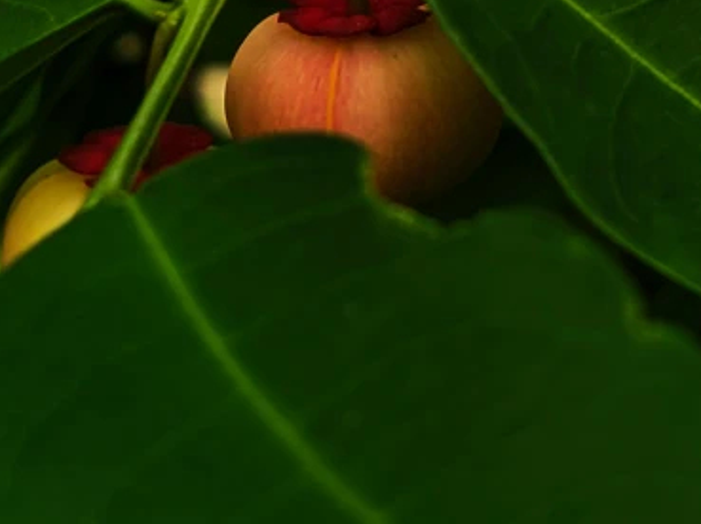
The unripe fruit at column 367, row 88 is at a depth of 13.5 centimetres.
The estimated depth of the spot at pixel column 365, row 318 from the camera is 10.9 centimetres.
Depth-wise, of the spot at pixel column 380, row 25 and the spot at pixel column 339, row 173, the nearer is the spot at pixel column 339, row 173.
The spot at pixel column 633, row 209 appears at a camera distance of 12.1 centimetres.
